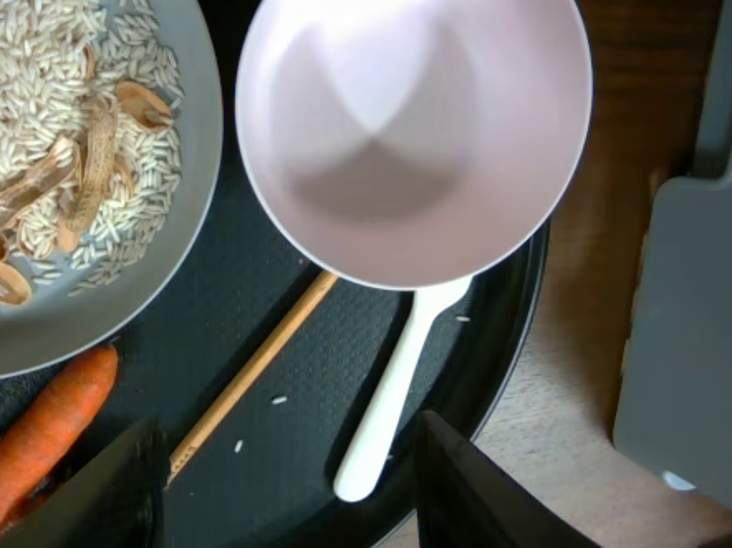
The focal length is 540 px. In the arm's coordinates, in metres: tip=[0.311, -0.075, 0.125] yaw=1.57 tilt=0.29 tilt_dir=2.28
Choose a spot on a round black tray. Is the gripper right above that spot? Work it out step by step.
Round black tray: pixel (492, 333)
Where the gripper would land: (220, 246)
Gap right in the image ≈ 0.128 m
Gap up in the image ≈ -0.047 m
Image right, in the arm's axes = (cos(yaw), sin(yaw)) = (cos(1.57), sin(1.57)) = (0.001, 1.000)
Image up, in the arm's axes = (-sin(yaw), cos(yaw)) = (-1.000, 0.001)
Move = gap right × image right + gap up × image up = 0.128 × (0.001, 1.000) + (-0.047) × (-1.000, 0.001) = (0.047, 0.128) m
Goal = tip + move = (0.311, -0.075) + (0.047, 0.128) = (0.358, 0.053) m
Distance to move = √(0.047² + 0.128²) = 0.136 m
Lined up (within 0.02 m)? 0.136 ≥ 0.02, so no
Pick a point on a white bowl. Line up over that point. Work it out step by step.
White bowl: pixel (413, 110)
Where the gripper would land: (220, 246)
Gap right in the image ≈ 0.080 m
Gap up in the image ≈ 0.055 m
Image right, in the arm's axes = (cos(yaw), sin(yaw)) = (cos(1.57), sin(1.57)) = (0.001, 1.000)
Image up, in the arm's axes = (-sin(yaw), cos(yaw)) = (-1.000, 0.001)
Move = gap right × image right + gap up × image up = 0.080 × (0.001, 1.000) + 0.055 × (-1.000, 0.001) = (-0.055, 0.080) m
Goal = tip + move = (0.311, -0.075) + (-0.055, 0.080) = (0.256, 0.005) m
Distance to move = √((-0.055)² + 0.080²) = 0.097 m
Lined up before moving (within 0.02 m)? 0.097 ≥ 0.02, so no
